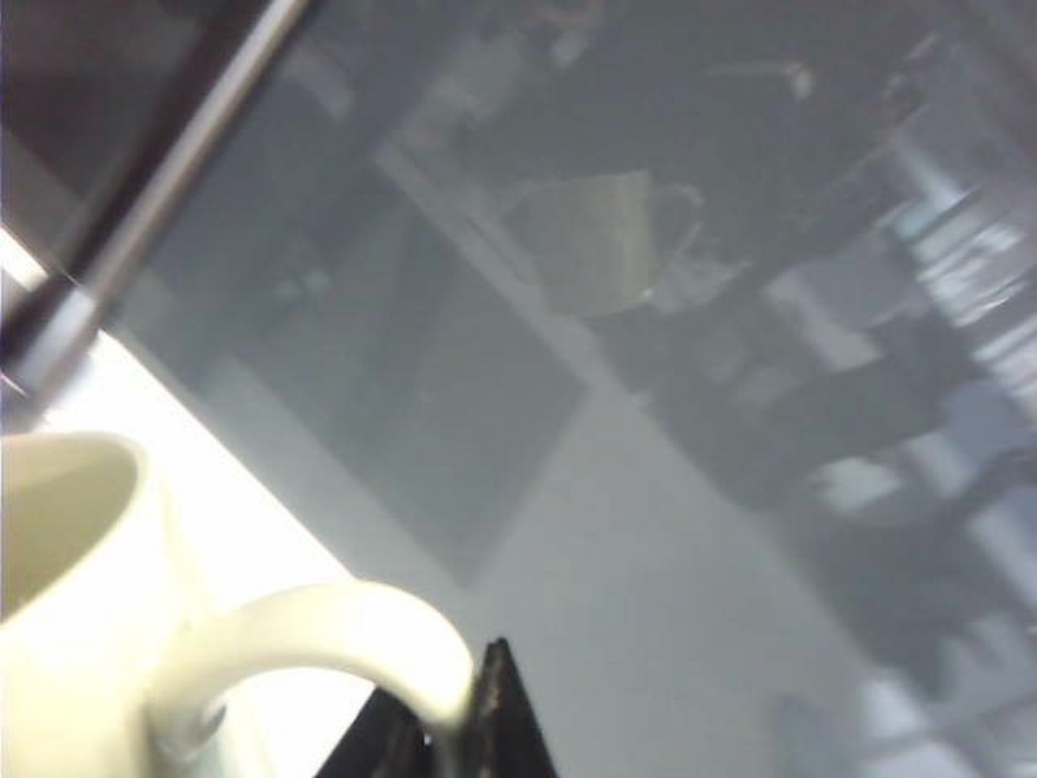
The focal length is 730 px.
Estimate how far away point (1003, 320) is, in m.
0.268
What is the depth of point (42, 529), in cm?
12.0
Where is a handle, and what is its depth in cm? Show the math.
Pixel: (373, 631)
Opposite edges: (151, 681), (469, 652)
Apparent span = √((469 − 151)² + (681 − 652)²) = 319 px
Physical span ≈ 3.7 cm
Distance = focal length × physical span / apparent span = 730 × 3.7 / 319 = 8.5 cm
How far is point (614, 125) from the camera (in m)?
0.277
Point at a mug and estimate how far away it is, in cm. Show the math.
Pixel: (588, 227)
Opposite edges: (532, 253), (696, 233)
Apparent span = √((696 − 532)² + (253 − 233)²) = 165 px
Physical span ≈ 6.6 cm
Distance = focal length × physical span / apparent span = 730 × 6.6 / 165 = 29.2 cm
